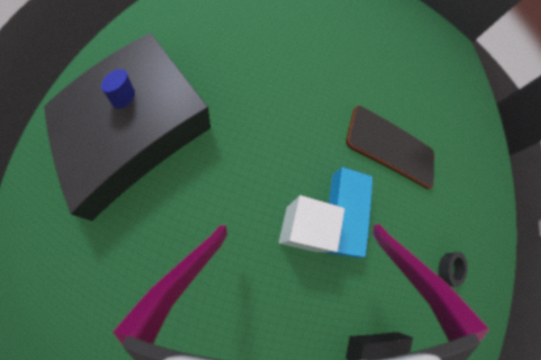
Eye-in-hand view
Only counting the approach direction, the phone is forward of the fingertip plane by thirteen centimetres.
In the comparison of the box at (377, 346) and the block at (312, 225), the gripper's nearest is the block.
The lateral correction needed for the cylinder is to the left.
